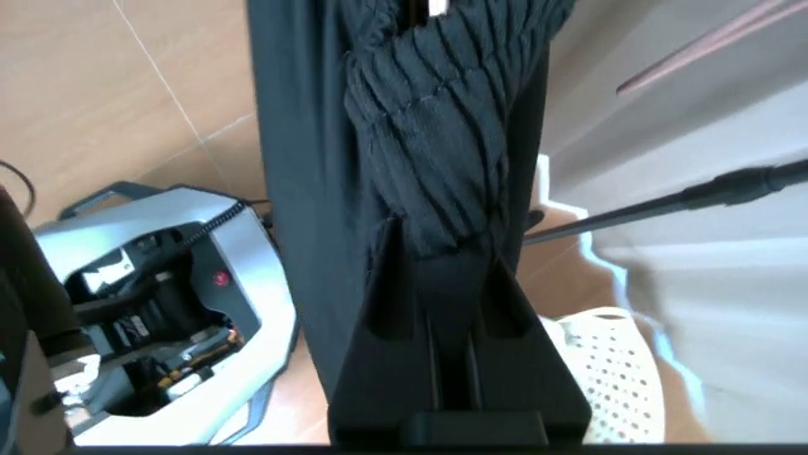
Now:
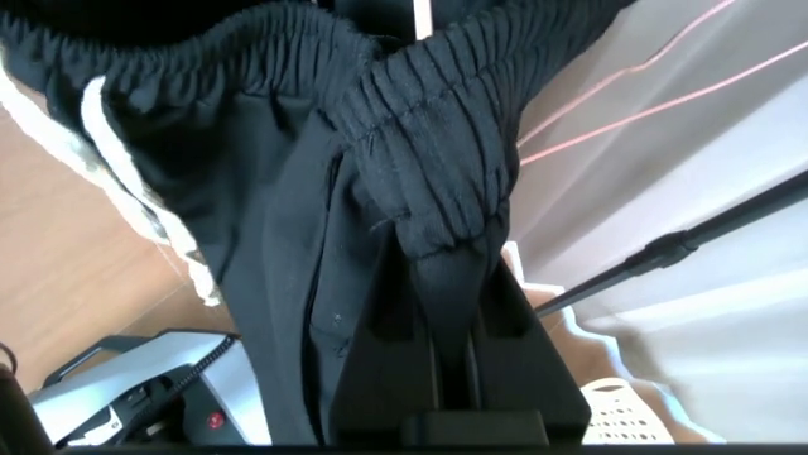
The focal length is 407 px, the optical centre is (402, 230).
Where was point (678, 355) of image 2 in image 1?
[687, 298]
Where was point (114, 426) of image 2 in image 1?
[126, 267]
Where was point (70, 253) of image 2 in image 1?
[83, 90]
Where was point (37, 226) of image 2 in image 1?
[48, 55]
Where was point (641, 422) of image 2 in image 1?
[630, 352]
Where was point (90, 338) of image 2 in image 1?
[104, 180]
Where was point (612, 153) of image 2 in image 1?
[693, 69]
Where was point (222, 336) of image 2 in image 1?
[233, 201]
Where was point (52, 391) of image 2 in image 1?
[67, 224]
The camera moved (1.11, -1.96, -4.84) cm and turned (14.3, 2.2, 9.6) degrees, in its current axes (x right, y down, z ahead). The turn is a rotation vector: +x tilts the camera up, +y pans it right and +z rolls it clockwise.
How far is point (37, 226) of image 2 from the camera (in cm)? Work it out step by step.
Same point in image 1: (48, 55)
Lens distortion: small
Corrected for the turn = (48, 55) rotated by (-14.3, -2.2, -9.6) degrees = (25, 221)
Shift in x = 25 - 37 = -12 px
Pixels from centre = 25 - 402 = -377 px
Depth = (focal length · move right - pixels from centre · move ahead) / shift = (407 · 1.11 - (-377) · (-4.84)) / (-12) = (451.77 - 1824.68) / (-12) = -1372.91 / (-12) = 114.4 cm
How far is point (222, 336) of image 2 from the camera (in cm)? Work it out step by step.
Same point in image 1: (233, 201)
Lens distortion: small
Corrected for the turn = (233, 201) rotated by (-14.3, -2.2, -9.6) degrees = (216, 335)
Shift in x = 216 - 222 = -6 px, too small to triangulate
Estimated depth ≈ 88.6 cm
